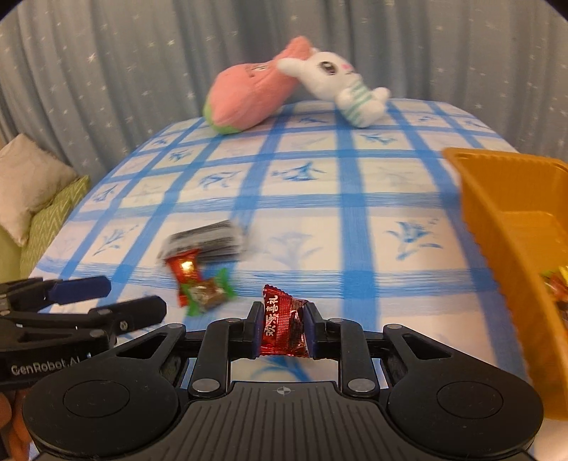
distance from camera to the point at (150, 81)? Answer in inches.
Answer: around 23.9 inches
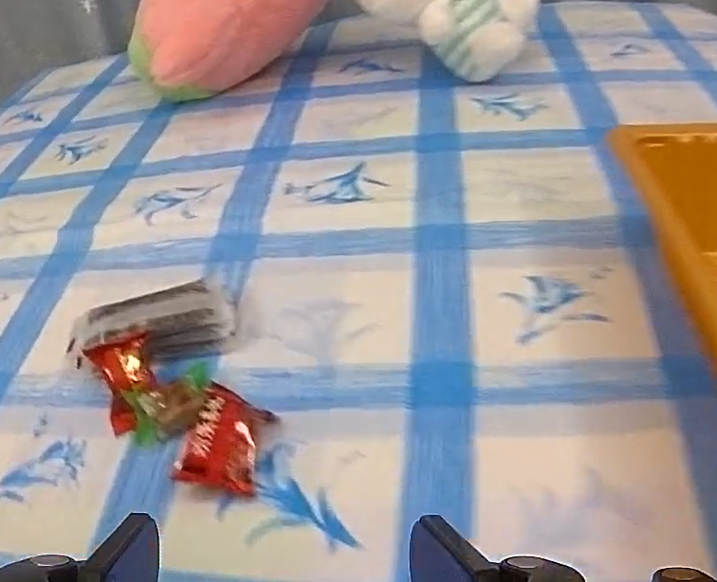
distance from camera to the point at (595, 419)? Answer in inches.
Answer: around 10.9 inches
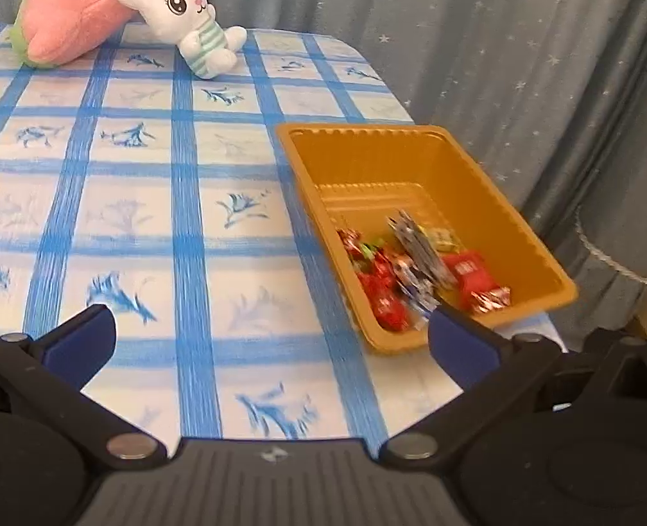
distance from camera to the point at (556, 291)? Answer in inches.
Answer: around 15.5 inches
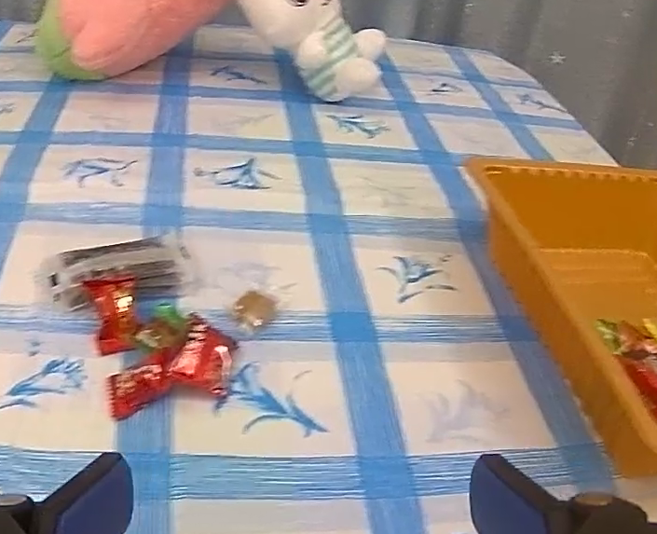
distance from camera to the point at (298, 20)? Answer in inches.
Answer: around 23.8 inches
